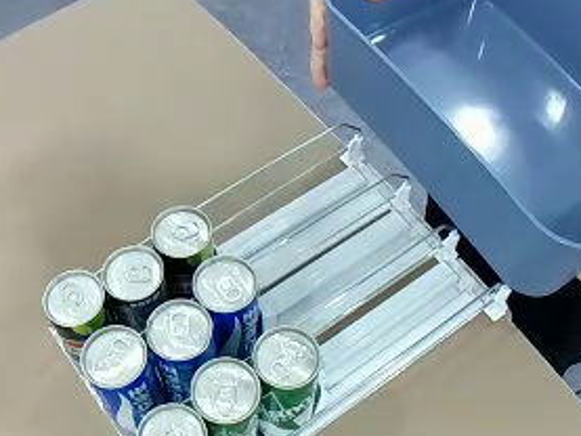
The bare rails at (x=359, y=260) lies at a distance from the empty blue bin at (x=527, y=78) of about twenty-five centimetres.
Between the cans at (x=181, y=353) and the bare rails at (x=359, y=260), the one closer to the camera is the cans.
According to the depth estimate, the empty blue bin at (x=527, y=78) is sixty-two centimetres from the camera.
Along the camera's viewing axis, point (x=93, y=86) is eighty-nine centimetres out.
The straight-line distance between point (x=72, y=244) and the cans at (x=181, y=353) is twenty-seven centimetres.
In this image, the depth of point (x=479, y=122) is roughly fifty-nine centimetres.
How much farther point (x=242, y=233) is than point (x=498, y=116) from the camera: eighteen centimetres.
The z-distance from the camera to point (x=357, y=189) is eighty-one centimetres.
